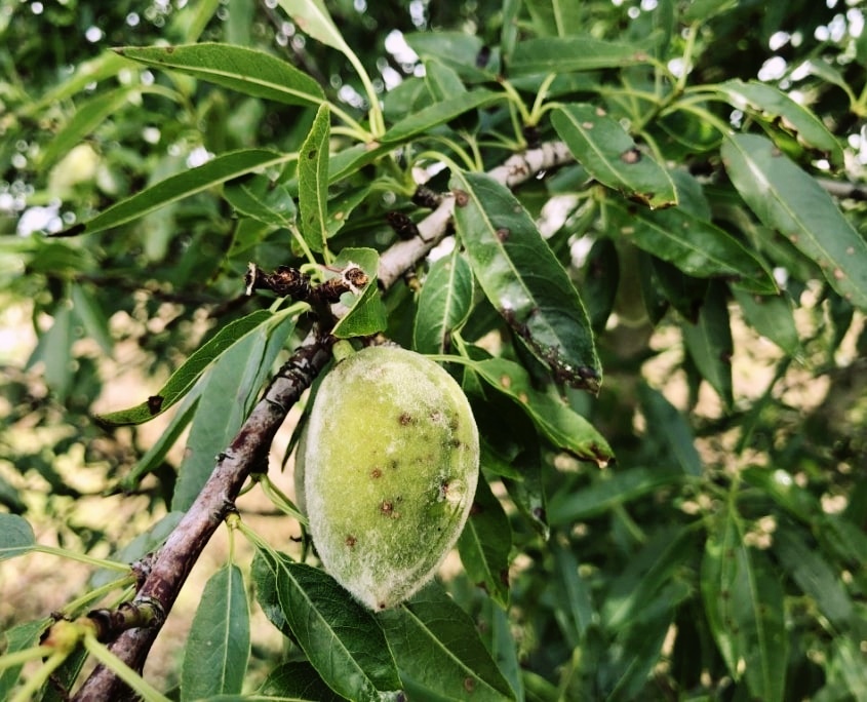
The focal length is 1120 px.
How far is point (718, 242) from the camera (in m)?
0.23
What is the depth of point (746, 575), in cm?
28.1
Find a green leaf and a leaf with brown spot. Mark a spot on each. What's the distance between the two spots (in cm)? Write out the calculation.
Green leaf: pixel (180, 188), depth ≈ 21.1 cm
Leaf with brown spot: pixel (614, 155), depth ≈ 21.8 cm
Offset in the image plane ≈ 8.3 cm
Depth offset = 21.8 - 21.1 = 0.7 cm
Distance = sqrt(offset in the image plane^2 + depth offset^2) = sqrt(8.3^2 + 0.7^2) = 8.3 cm
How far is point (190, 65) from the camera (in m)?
0.20
